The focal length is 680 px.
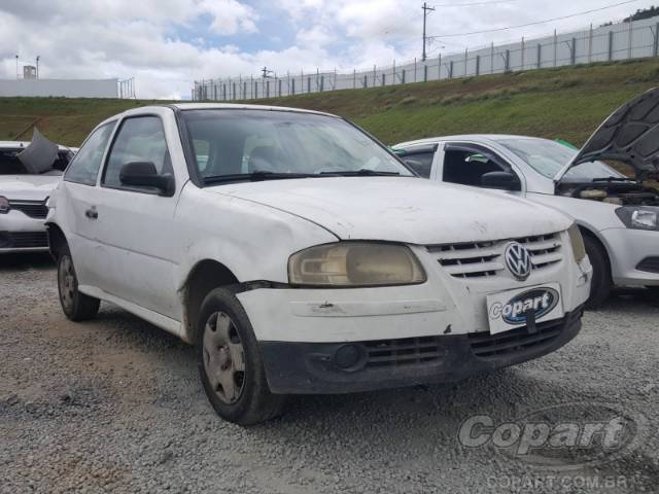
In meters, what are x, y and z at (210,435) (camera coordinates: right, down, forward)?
(-0.55, 0.88, 3.16)

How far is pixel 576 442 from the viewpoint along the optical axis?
9.99 ft

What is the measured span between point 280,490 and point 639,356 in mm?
2824

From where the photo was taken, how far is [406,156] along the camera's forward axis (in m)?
7.41

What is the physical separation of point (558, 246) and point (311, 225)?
127 cm

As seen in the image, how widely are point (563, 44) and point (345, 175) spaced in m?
55.6

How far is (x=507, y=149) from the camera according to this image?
21.5ft

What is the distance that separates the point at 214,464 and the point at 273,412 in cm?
38

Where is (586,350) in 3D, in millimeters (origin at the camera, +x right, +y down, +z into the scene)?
(1710, 689, 4523)

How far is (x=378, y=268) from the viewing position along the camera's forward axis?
2.80m

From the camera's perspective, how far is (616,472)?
9.01ft

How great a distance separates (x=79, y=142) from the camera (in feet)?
164

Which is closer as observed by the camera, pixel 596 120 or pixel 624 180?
pixel 624 180

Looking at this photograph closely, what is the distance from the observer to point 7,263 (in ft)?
29.1

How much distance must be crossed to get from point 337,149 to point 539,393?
1.89 meters

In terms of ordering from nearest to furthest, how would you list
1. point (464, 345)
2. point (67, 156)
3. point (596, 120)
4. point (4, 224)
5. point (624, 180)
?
point (464, 345) → point (624, 180) → point (4, 224) → point (67, 156) → point (596, 120)

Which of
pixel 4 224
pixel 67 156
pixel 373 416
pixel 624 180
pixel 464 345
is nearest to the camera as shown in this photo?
pixel 464 345

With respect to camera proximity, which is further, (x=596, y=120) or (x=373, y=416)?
(x=596, y=120)

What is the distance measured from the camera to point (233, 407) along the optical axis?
3193mm

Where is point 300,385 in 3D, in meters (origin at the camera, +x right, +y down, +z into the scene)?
(-0.12, 0.57, 2.82)

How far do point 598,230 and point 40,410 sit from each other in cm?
443

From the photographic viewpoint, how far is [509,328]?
2920mm

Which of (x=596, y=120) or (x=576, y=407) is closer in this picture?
(x=576, y=407)
